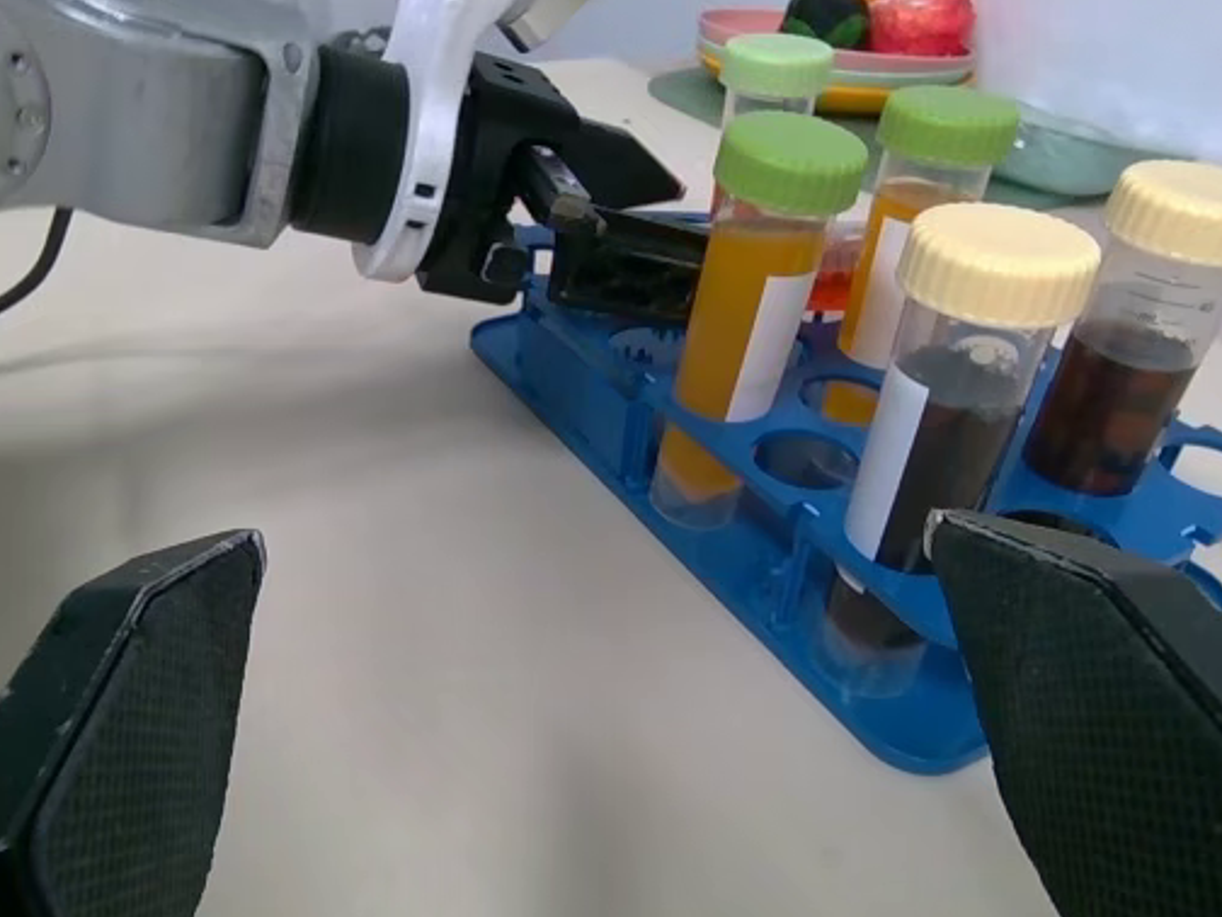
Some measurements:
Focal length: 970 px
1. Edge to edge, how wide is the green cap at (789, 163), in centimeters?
3.4 cm
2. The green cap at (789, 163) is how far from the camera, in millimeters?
222 mm
